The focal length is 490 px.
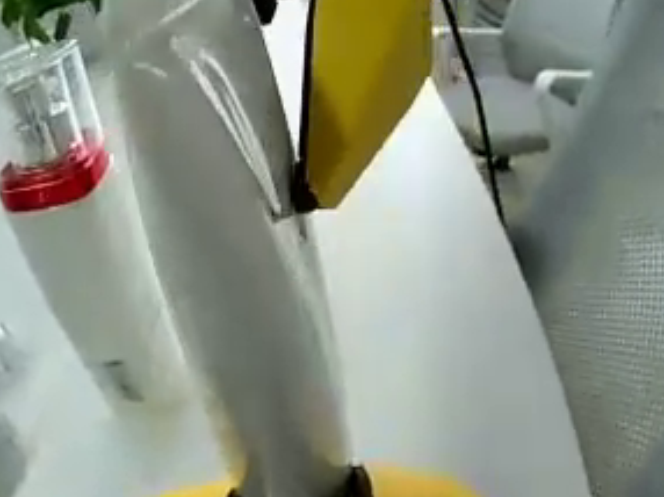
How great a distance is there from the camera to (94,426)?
0.680 ft

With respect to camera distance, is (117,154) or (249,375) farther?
(117,154)

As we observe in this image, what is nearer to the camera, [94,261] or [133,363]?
[94,261]

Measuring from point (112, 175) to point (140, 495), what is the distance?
13.3 centimetres

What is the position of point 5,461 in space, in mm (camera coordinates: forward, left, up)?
(179, 151, -102)

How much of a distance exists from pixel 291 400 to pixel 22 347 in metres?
0.248

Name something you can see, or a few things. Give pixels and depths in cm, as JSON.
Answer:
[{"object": "upright red-collared bottle", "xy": [75, 245], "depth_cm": 15.1}]

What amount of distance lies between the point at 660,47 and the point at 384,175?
0.757ft

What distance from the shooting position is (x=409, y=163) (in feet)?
1.301

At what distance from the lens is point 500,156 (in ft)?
4.347

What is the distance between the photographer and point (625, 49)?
0.745ft

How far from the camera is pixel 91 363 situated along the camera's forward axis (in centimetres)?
18.8

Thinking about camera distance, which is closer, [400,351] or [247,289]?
[247,289]

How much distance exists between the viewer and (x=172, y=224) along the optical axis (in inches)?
2.53

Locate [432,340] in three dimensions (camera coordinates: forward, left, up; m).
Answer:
(0.246, -0.052, -0.047)

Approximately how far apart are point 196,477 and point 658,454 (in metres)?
0.197

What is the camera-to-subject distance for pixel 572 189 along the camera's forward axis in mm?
263

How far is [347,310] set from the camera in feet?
0.878
